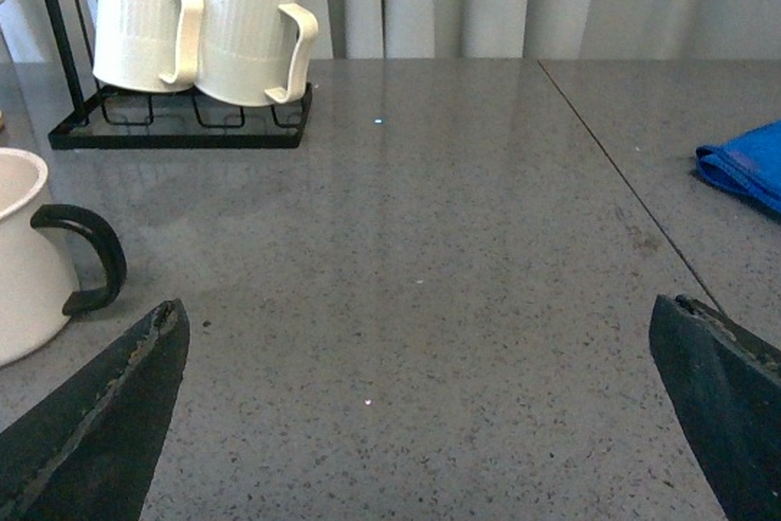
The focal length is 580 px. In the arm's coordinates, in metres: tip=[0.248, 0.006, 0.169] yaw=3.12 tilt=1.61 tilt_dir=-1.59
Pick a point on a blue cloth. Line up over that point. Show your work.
Blue cloth: at (765, 164)
Going straight down, the gripper lands: below the picture
Gap right in the picture ~ 0.277 m
Gap up in the picture ~ 0.285 m
Picture right, in the arm's axes = (cos(yaw), sin(yaw)) = (cos(3.12), sin(3.12)) = (-1.000, 0.022)
Picture up, in the arm's axes = (-sin(yaw), cos(yaw)) = (-0.022, -1.000)
Move = gap right * picture right + gap up * picture up = 0.277 * (-1.000, 0.022) + 0.285 * (-0.022, -1.000) = (-0.283, -0.279) m
Target = tip + move = (0.248, 0.006) + (-0.283, -0.279) = (-0.035, -0.273) m
Distance to move = sqrt((-0.283)**2 + (-0.279)**2) = 0.397 m
Lined up to begin with (within 0.02 m)? 0.397 >= 0.02, so no
